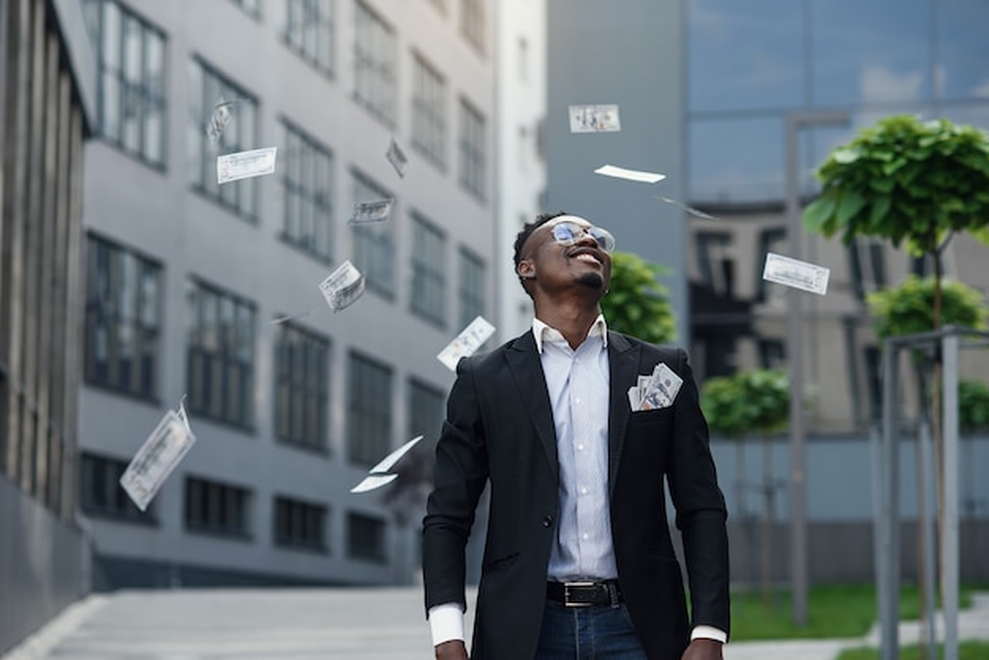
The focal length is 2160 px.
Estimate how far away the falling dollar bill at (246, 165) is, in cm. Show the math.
Endpoints: (216, 170), (275, 159)
Real size ≈ 18.1 cm
Size in pixels = √((275 - 216)² + (170 - 159)²) = 60 px
Depth = focal length × real size / size in pixels = 2160 × 18.1 / 60 = 651.6 cm
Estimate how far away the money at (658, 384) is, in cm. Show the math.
Endpoints: (630, 387), (681, 387)
Real size ≈ 12.2 cm
Size in pixels = 681 - 630 = 51 px
Depth = focal length × real size / size in pixels = 2160 × 12.2 / 51 = 516.7 cm
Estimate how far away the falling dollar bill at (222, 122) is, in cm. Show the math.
Endpoints: (228, 100), (211, 145)
Real size ≈ 15.9 cm
Size in pixels = √((228 - 211)² + (145 - 100)²) = 48 px
Depth = focal length × real size / size in pixels = 2160 × 15.9 / 48 = 715.5 cm
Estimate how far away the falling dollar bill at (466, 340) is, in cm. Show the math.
Endpoints: (444, 365), (488, 321)
Real size ≈ 18.4 cm
Size in pixels = √((488 - 444)² + (365 - 321)²) = 62 px
Depth = focal length × real size / size in pixels = 2160 × 18.4 / 62 = 641.0 cm
